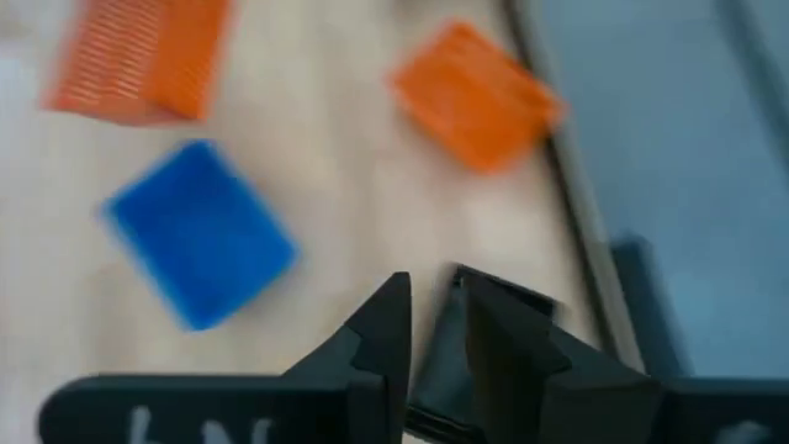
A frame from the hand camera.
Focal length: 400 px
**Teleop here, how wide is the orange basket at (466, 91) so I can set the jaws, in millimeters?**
163 millimeters

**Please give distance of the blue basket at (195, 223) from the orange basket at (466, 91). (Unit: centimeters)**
34.5 centimeters

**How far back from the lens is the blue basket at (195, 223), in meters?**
0.433 meters

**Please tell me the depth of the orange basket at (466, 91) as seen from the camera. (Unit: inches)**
18.6 inches

